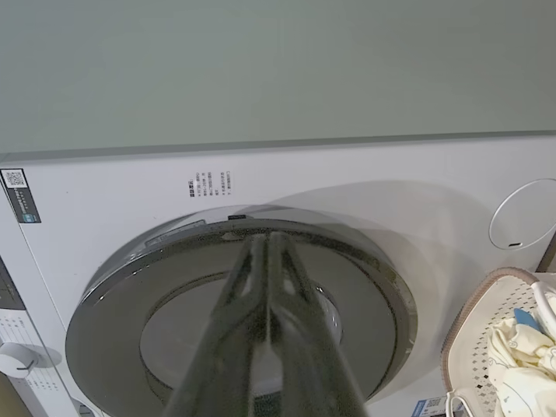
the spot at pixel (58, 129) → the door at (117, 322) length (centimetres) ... 25
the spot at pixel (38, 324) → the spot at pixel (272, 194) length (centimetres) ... 35
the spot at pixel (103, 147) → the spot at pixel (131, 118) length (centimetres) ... 4
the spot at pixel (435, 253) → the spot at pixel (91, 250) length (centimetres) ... 43
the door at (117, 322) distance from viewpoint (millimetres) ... 476
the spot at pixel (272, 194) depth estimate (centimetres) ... 43
